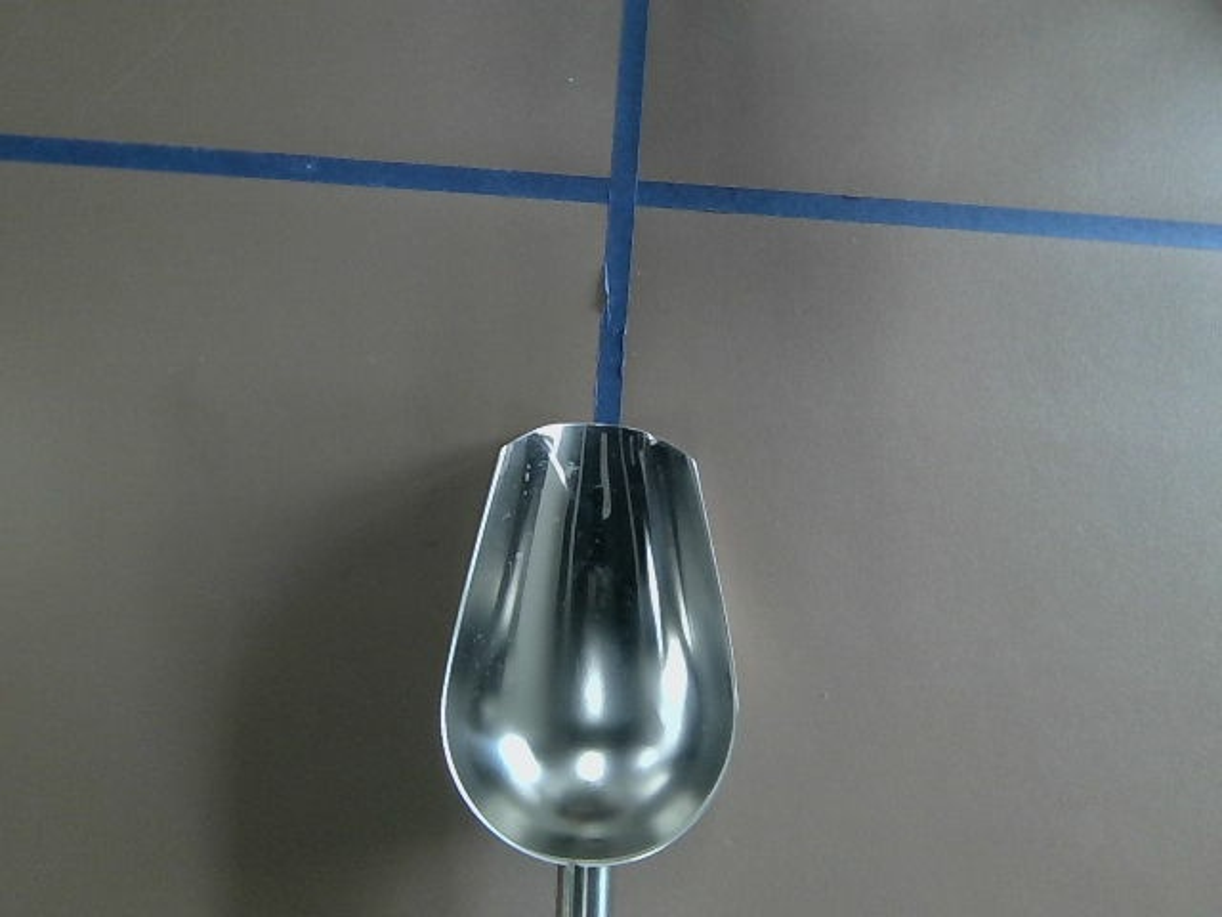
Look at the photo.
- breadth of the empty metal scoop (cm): 9.8
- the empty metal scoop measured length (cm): 15.1
